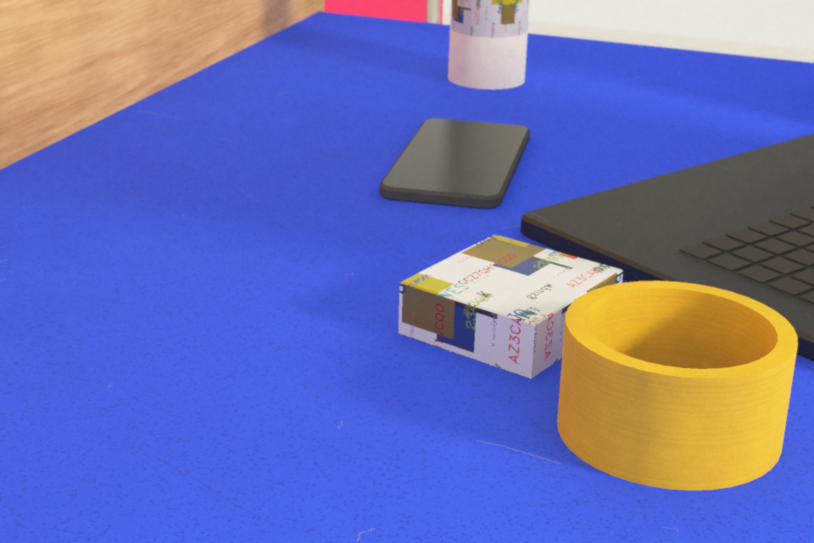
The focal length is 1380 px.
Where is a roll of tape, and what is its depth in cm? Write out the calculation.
Pixel: (671, 404)
Opposite edges: (561, 369), (789, 401)
Span in pixels = sqrt((789 - 561)^2 + (401 - 369)^2) = 230 px
Actual span: about 8.9 cm
Depth = focal length * actual span / span in pixels = 1380 * 8.9 / 230 = 53.4 cm
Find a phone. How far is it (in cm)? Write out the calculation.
Pixel: (457, 164)
Opposite edges: (399, 157), (516, 168)
Span in pixels = sqrt((516 - 399)^2 + (168 - 157)^2) = 118 px
Actual span: about 7.4 cm
Depth = focal length * actual span / span in pixels = 1380 * 7.4 / 118 = 86.5 cm
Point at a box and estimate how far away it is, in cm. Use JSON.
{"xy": [499, 303], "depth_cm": 61.8}
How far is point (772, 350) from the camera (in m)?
0.532
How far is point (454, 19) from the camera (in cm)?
105.4
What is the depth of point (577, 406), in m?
0.543
